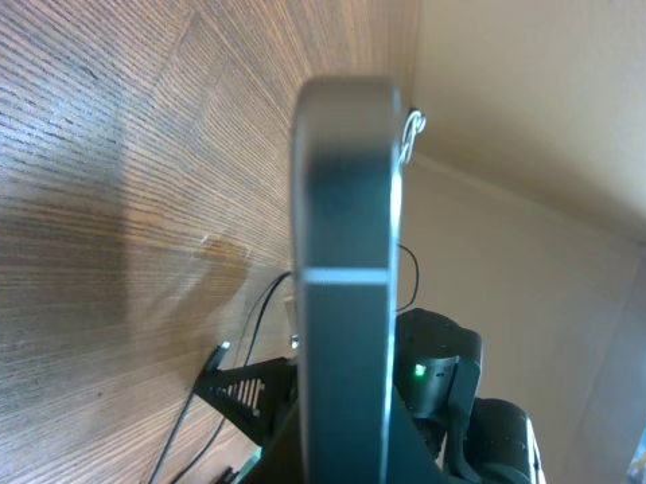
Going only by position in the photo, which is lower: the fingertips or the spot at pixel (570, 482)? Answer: The spot at pixel (570, 482).
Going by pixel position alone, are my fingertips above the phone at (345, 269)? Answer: No.
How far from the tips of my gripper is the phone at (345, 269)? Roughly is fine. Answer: 5cm.
